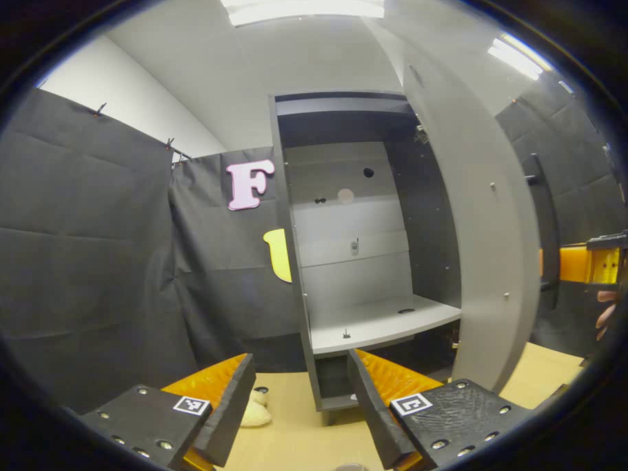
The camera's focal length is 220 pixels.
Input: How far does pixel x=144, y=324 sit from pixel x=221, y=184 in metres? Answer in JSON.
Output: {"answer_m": 0.269}
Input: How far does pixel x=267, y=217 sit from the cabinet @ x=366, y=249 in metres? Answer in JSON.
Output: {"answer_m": 0.182}
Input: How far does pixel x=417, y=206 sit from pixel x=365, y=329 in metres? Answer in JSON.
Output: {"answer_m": 0.123}
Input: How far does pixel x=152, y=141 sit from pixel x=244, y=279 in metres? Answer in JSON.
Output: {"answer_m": 0.306}
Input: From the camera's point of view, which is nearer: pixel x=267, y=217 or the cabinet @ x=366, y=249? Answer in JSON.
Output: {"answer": "cabinet @ x=366, y=249"}
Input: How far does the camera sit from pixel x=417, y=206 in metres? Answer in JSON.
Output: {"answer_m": 0.179}
